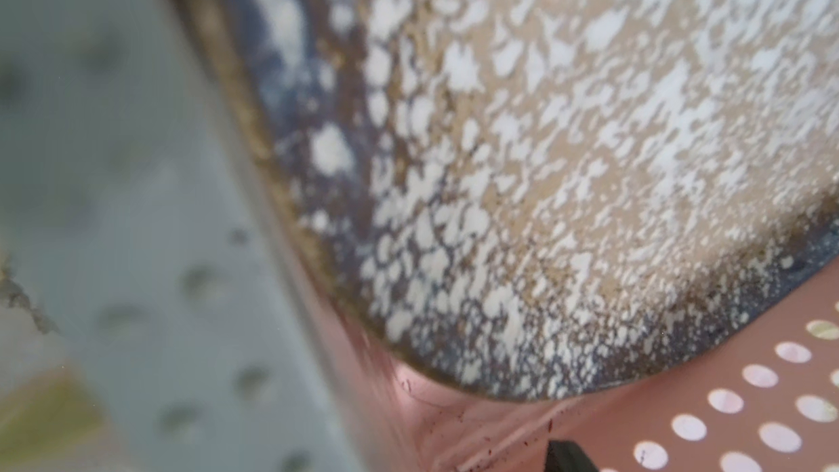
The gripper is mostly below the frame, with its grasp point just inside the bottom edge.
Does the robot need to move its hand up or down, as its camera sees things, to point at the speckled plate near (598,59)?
up
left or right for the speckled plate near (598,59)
right
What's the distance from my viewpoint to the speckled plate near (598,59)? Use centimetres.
7.3
